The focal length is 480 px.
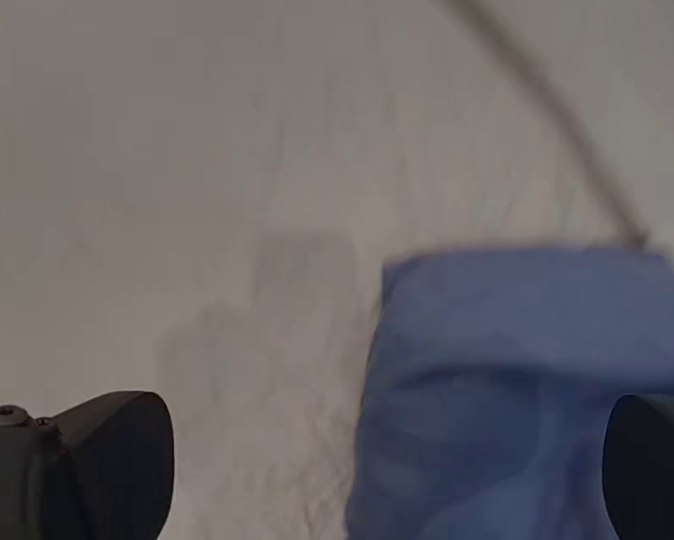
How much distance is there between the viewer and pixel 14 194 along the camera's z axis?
263 millimetres

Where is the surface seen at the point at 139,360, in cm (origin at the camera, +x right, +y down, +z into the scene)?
(-10.4, 5.0, 24.1)

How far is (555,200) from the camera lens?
0.251 m

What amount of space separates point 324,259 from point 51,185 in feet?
0.580

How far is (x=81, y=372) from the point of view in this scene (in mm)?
238

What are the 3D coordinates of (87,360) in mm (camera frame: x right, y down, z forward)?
(-135, 54, 240)

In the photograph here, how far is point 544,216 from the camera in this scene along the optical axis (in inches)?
9.80

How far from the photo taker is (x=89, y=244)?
0.256 meters

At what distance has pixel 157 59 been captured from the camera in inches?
11.20

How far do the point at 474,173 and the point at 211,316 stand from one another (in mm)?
162

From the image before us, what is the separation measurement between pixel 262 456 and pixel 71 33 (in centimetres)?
31.1

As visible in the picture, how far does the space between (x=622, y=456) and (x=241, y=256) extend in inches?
8.03

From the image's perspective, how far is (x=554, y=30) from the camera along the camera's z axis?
28.2 centimetres

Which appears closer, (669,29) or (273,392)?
(273,392)

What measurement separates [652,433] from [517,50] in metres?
0.273

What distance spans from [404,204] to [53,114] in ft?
0.781

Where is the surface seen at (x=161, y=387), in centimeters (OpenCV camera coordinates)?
(-9.0, 6.3, 23.7)

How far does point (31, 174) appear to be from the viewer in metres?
0.267

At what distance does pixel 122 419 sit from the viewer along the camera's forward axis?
0.091m

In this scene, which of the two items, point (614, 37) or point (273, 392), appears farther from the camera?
point (614, 37)

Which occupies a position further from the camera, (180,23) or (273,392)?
(180,23)
